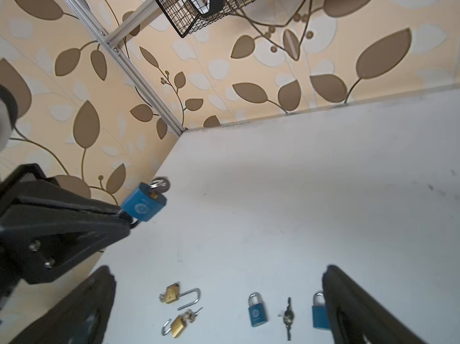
Q1. Which of the blue padlock near <144, 202> or the key near <287, 319> could the wrist camera touch with a shorter straight move? Format: JSON
A1. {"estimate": "the blue padlock"}

Q2. In the camera view, does sliding the blue padlock near <144, 202> toward the key near <287, 319> mean moving it left or right? Format: JSON
A2. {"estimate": "right"}

Q3. Using column numbers that increase to the right, is the column of the blue padlock near <144, 202> the smaller number compared with the key near <287, 319>? Format: JSON
A3. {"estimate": "yes"}

